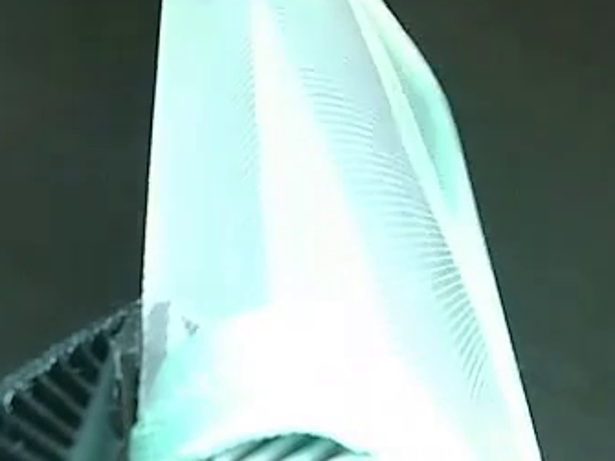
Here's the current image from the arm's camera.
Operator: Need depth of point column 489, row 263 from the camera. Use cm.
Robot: 28.9cm or so.
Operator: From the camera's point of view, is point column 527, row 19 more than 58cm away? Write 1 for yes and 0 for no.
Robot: 0
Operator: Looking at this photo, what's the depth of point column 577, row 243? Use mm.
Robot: It's 300mm away.
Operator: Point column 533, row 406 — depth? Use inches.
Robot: The depth is 11.9in.
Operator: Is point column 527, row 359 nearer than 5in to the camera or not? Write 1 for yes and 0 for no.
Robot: 0
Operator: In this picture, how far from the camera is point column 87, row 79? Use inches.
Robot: Roughly 9.2in.
